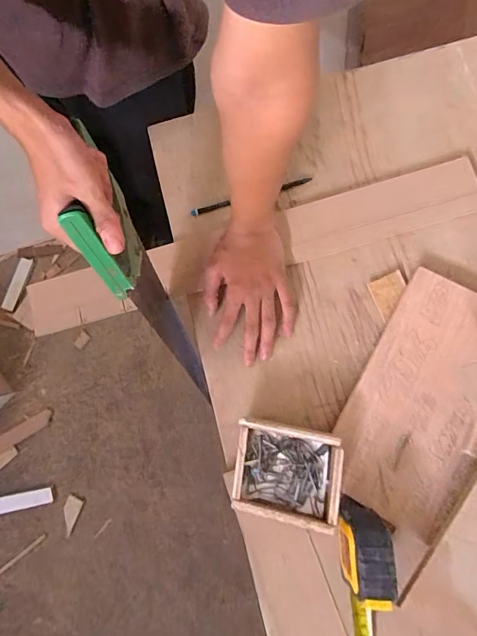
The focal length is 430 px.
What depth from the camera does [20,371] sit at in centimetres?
126.6

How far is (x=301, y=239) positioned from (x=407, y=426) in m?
0.247

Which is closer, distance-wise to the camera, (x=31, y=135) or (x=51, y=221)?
(x=31, y=135)

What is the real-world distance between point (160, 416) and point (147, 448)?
0.314ft

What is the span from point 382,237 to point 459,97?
0.232 meters

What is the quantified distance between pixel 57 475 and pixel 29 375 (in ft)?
0.984

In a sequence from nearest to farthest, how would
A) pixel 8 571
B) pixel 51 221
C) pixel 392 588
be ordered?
1. pixel 51 221
2. pixel 392 588
3. pixel 8 571

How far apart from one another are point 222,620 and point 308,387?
3.224ft

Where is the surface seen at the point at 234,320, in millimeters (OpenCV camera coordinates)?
(-11, -2, 537)

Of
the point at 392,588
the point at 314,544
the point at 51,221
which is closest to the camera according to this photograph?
the point at 51,221

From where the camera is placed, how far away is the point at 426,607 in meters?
0.499

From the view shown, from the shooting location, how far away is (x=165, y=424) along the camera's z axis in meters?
1.304

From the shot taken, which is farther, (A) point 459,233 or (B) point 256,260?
(A) point 459,233

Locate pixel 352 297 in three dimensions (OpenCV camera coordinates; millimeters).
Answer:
(137, -33, 578)

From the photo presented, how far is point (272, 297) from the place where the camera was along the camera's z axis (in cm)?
54.3

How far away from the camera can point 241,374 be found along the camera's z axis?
0.559 m

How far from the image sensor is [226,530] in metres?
1.248

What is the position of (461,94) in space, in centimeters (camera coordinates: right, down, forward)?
(29.8, -31.2, 60.6)

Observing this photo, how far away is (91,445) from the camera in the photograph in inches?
49.38

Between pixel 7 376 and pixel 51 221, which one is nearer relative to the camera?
pixel 51 221

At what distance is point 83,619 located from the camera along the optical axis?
1.227 meters

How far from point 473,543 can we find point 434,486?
0.057 metres

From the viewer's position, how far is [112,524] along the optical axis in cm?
125.1
